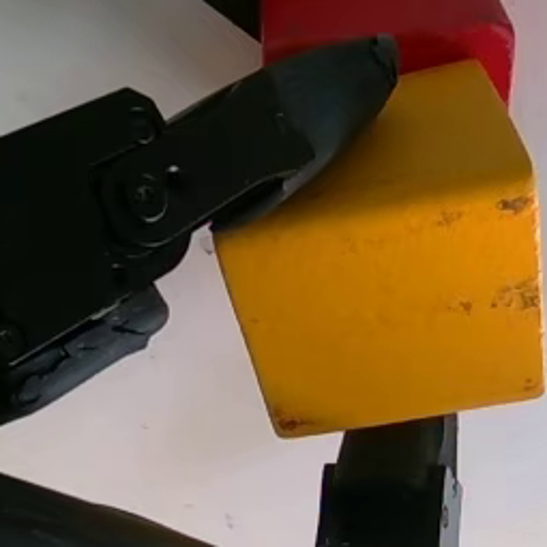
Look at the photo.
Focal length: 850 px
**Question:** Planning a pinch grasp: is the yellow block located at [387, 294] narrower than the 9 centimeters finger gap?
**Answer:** yes

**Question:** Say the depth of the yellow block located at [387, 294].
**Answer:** 4.6 inches

